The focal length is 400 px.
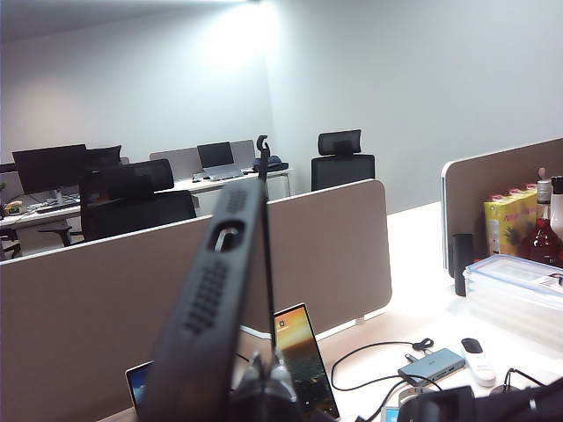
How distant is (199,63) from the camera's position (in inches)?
192.54

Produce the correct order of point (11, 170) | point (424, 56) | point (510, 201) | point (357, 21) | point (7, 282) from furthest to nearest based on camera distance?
point (11, 170)
point (357, 21)
point (424, 56)
point (510, 201)
point (7, 282)

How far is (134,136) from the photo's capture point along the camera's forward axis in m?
4.817

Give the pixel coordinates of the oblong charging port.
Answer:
(226,234)

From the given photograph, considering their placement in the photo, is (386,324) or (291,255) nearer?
(291,255)

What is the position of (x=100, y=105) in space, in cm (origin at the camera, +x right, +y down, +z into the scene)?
(-217.2, -122.5, 463.7)

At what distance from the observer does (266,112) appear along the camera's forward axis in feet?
17.158

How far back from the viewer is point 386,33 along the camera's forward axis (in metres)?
3.052

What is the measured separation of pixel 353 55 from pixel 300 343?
3.236 m

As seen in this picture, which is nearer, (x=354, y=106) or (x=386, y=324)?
(x=386, y=324)

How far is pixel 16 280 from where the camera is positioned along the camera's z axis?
62.9cm

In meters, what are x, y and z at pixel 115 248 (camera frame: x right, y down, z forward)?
(-0.297, 0.063, 0.688)

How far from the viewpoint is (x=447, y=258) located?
1091mm

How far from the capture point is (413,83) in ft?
9.512

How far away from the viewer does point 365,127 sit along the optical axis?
3.501 m

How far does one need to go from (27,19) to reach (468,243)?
16.296 ft

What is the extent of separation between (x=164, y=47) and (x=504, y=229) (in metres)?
4.673

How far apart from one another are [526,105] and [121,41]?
4.234 m
